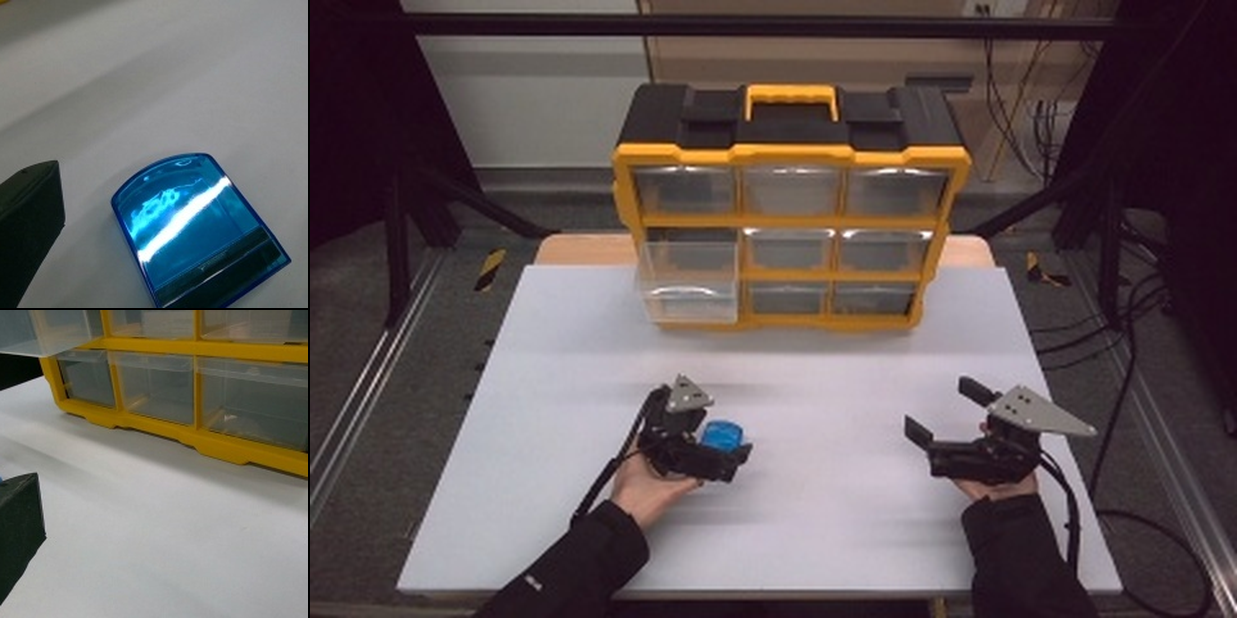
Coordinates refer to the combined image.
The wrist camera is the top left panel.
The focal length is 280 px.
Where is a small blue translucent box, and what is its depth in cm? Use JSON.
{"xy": [198, 228], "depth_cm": 10.5}
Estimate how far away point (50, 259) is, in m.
0.112
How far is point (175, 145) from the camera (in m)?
0.143
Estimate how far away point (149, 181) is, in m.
0.112
